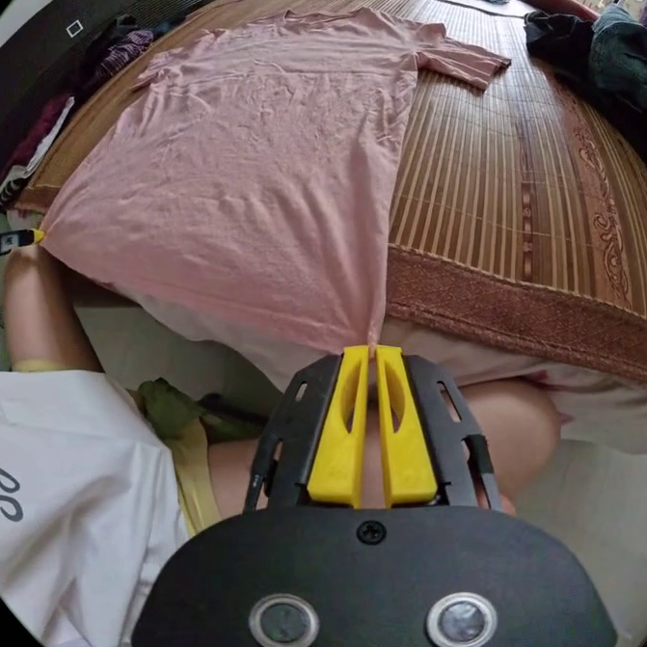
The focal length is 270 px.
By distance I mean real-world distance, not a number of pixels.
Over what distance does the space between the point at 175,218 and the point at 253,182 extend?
0.395 ft

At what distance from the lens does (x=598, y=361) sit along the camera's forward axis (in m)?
0.192

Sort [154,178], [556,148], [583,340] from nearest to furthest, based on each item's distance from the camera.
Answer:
[583,340] → [556,148] → [154,178]

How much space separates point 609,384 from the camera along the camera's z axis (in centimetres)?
19.6

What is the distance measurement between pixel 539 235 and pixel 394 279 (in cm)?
19.9

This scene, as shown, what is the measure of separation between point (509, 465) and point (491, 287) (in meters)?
0.191

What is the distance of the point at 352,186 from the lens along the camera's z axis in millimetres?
319

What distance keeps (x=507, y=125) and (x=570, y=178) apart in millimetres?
150

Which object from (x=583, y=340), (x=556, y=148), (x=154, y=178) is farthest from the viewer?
(x=154, y=178)

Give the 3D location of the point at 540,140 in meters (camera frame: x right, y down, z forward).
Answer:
(0.343, -0.309, 0.287)

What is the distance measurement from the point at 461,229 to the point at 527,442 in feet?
0.826

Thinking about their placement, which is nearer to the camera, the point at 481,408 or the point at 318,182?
the point at 481,408

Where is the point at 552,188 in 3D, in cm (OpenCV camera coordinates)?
(31.2, -19.3, 26.0)

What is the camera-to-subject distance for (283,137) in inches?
14.57

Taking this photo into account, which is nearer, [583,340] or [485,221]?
[583,340]

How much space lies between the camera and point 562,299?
22.3 centimetres

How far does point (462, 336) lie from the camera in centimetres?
25.3

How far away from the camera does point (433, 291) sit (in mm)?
271

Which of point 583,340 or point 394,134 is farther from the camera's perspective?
point 394,134

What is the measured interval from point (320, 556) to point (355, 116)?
1.635 feet

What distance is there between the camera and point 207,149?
1.261ft

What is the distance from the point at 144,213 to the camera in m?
0.357

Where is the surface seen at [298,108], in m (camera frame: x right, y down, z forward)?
(-0.060, -0.369, 0.387)
